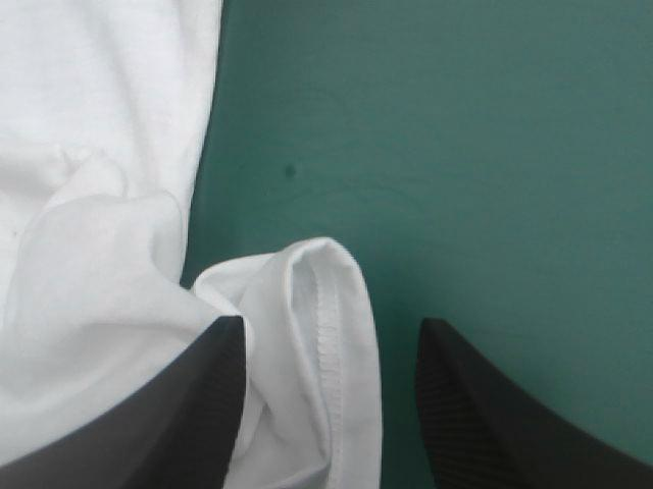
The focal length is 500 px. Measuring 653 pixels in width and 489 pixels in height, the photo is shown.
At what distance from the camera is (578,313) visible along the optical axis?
151mm

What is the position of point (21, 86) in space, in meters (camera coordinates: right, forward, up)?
(-0.107, 0.180, 0.048)

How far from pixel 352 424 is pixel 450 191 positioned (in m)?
0.077

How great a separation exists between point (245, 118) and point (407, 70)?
57mm

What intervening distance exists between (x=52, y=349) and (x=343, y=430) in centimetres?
8.4

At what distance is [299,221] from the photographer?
16.5 centimetres

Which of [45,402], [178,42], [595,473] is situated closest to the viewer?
[595,473]

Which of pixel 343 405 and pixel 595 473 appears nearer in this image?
pixel 595 473

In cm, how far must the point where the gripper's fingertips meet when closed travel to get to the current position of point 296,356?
1.7

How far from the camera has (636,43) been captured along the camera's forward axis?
0.525 ft

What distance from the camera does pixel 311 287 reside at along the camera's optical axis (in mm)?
149

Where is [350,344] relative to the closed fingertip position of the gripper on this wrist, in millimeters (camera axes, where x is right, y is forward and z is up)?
(6, 26, -5)

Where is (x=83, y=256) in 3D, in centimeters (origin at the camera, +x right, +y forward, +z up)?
(-6.9, 14.4, -1.0)

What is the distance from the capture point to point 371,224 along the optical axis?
16.2 centimetres

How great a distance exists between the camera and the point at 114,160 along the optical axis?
6.70 inches

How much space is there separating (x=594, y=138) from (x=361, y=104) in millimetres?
73

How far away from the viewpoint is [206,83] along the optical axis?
174 mm

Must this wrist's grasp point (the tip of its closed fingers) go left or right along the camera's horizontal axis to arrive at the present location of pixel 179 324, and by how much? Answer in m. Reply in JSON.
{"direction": "left", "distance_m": 0.041}

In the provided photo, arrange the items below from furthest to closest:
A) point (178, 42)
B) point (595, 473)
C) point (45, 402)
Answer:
1. point (178, 42)
2. point (45, 402)
3. point (595, 473)

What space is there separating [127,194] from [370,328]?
0.089 m

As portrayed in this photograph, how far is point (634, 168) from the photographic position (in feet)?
0.508

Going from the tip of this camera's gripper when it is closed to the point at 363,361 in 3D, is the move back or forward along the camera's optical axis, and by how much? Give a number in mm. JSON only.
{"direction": "forward", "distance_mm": 26}

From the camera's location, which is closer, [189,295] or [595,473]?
[595,473]

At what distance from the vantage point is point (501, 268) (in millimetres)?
155

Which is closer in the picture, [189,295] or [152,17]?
[189,295]

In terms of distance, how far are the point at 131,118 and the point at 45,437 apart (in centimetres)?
10.1

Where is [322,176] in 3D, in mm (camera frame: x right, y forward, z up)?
(-1, 166, 15)
